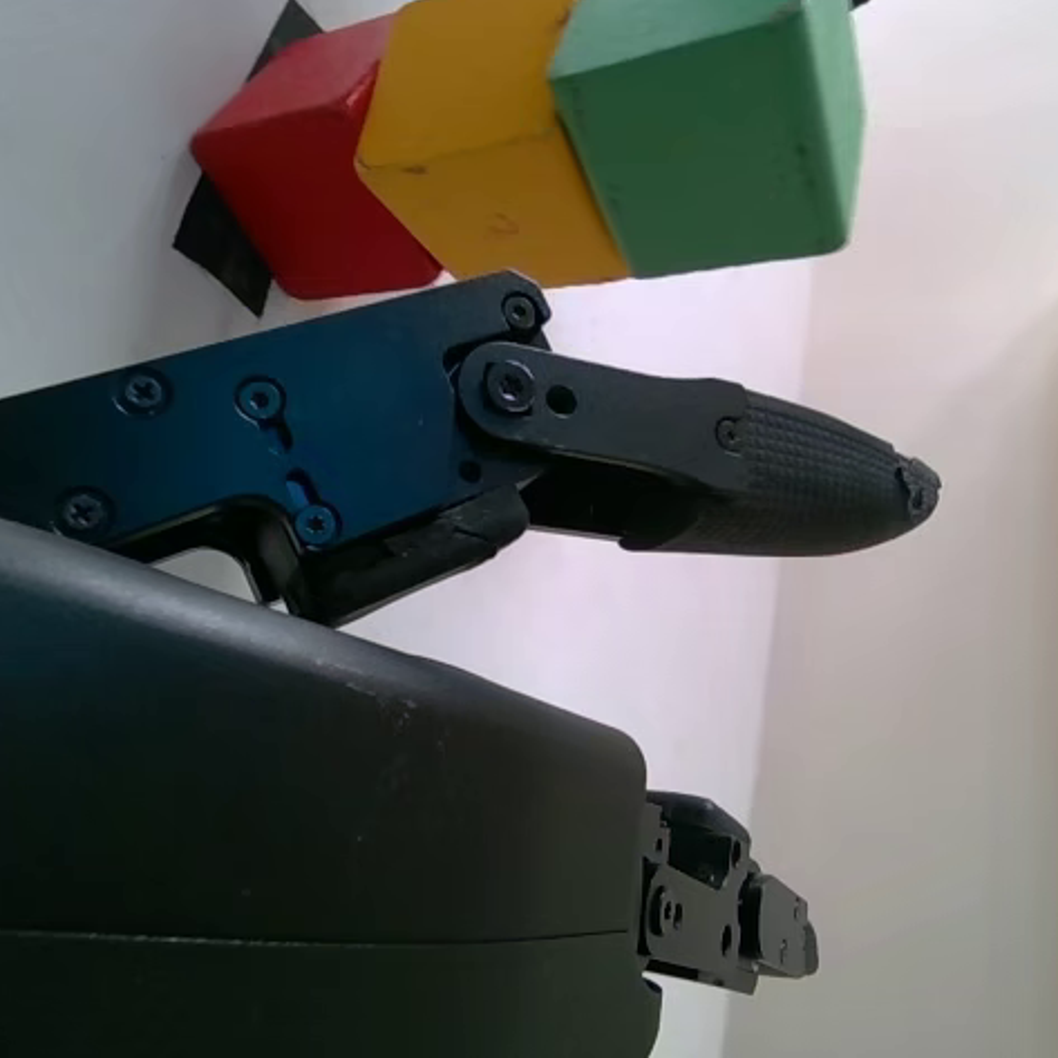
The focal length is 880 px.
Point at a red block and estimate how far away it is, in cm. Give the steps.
Position in the image: (278, 150)
Edge pixels: (285, 49), (332, 295)
Span in the image = √((332 - 285)² + (295 - 49)²) = 250 px
True span ≈ 6.3 cm
Depth = focal length · true span / span in the image = 880 · 6.3 / 250 = 22.2 cm
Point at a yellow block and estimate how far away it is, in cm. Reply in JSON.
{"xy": [468, 157], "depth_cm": 17.4}
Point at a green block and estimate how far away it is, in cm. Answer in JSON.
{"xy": [712, 97], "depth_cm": 15.2}
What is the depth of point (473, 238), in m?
0.199
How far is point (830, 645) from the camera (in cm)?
72.3
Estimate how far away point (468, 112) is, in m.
0.175
